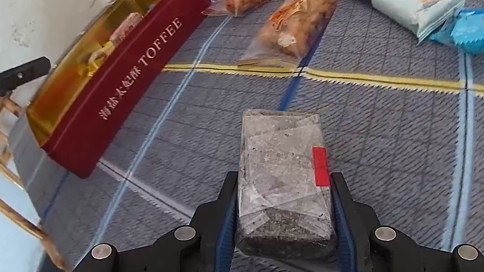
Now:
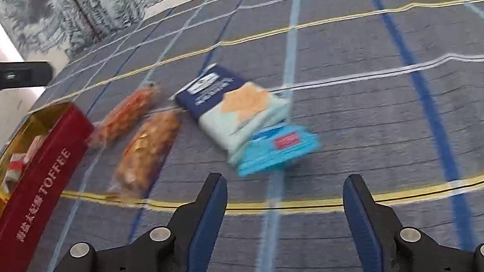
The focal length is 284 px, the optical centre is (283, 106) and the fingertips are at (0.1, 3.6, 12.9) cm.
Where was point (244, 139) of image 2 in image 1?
[430, 17]
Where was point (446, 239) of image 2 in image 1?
out of view
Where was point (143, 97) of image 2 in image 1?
out of view
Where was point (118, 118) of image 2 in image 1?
out of view
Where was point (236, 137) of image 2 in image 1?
[424, 13]
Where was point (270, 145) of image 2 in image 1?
[480, 21]
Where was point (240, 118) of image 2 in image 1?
out of view
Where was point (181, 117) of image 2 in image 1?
out of view
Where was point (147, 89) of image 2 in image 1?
out of view
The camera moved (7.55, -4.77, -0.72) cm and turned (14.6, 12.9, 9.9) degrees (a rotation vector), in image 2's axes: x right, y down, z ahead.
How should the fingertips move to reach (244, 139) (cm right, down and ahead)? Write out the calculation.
Match in image 1: (430, 17)
Lens distortion: too large to triangulate
Depth by eye ≈ 19.1 cm
Right of the camera = (x - centre x) × depth / focal length = (244 - 283) × 19.1 / 284 = -2.6 cm
Down from the camera = (y - centre y) × depth / focal length = (139 - 106) × 19.1 / 284 = 2.2 cm
From the fingertips = (right, down, depth) - fingertips = (-2.6, 2.2, 19.1) - (0.1, 3.6, 12.9) = (-2.7, -1.4, 6.2) cm
Would the fingertips close on that exact spot? no
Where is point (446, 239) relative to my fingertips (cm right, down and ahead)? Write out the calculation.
Match in image 1: out of view, so can't triangulate
Depth by eye ≈ 11.2 cm
Right of the camera ≈ 8.0 cm
Down from the camera ≈ 6.6 cm
From the fingertips = (right, down, depth) - fingertips = (8.0, 6.6, 11.2) - (0.1, 3.6, 12.9) = (7.9, 3.0, -1.7) cm
Would the fingertips close on that exact spot? no
